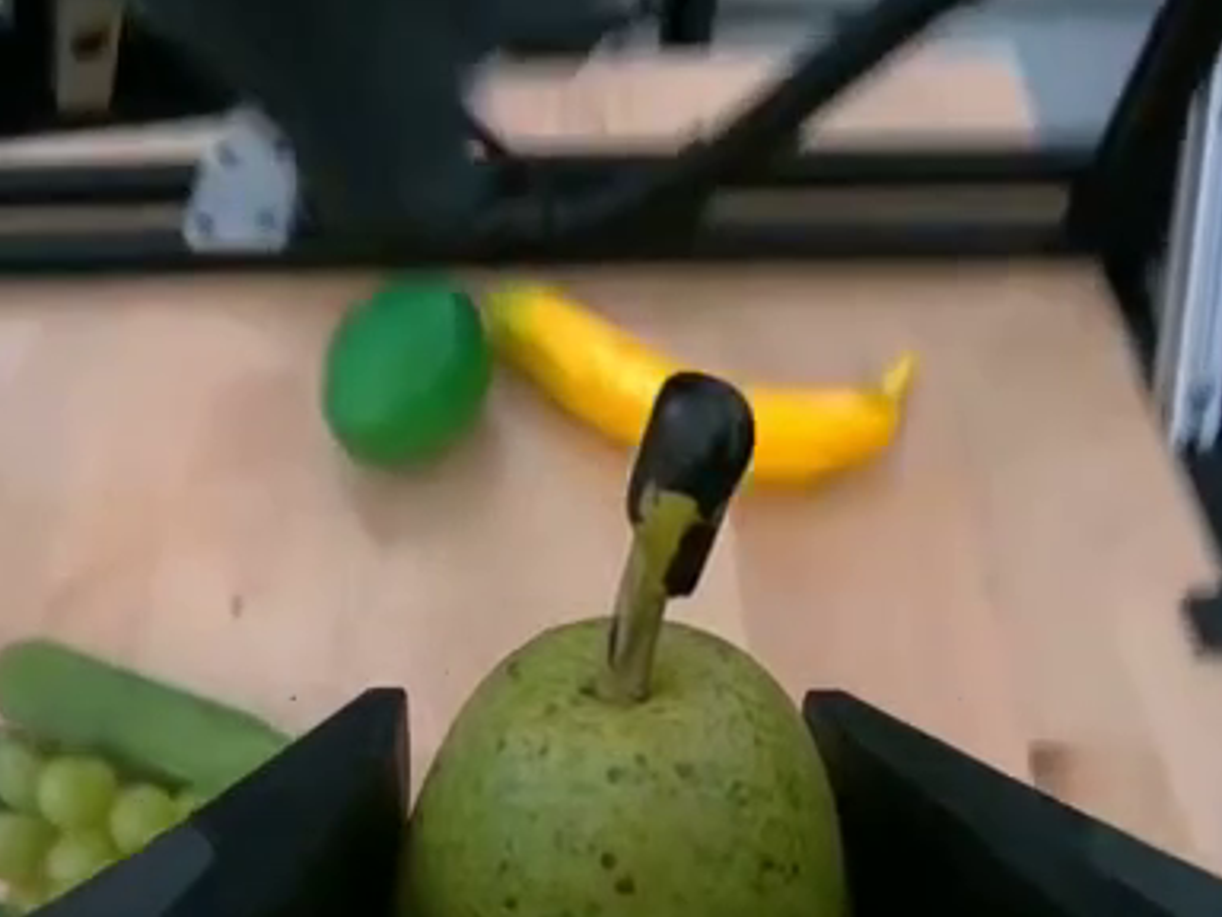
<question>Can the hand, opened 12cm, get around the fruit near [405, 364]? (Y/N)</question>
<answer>Y.</answer>
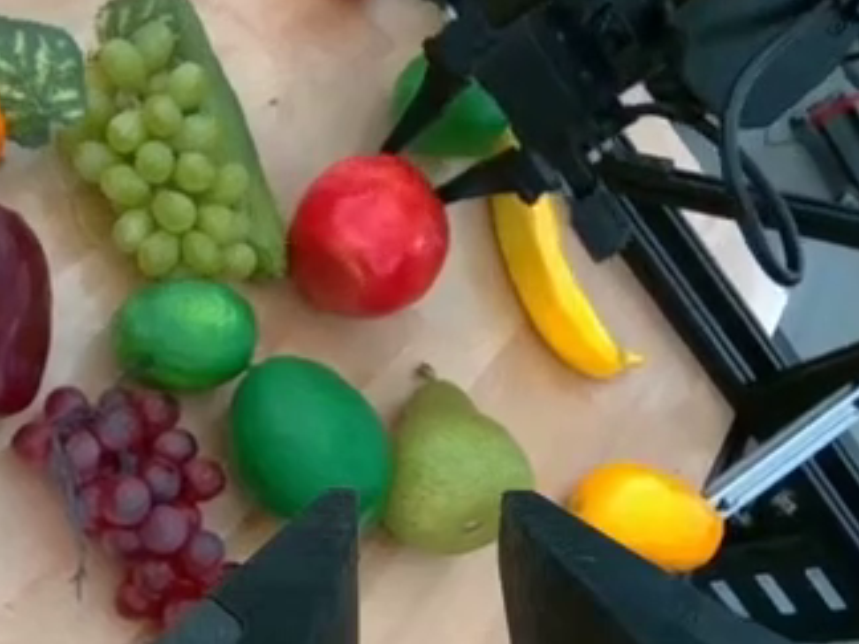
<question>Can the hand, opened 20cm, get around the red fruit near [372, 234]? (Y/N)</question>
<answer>Y.</answer>
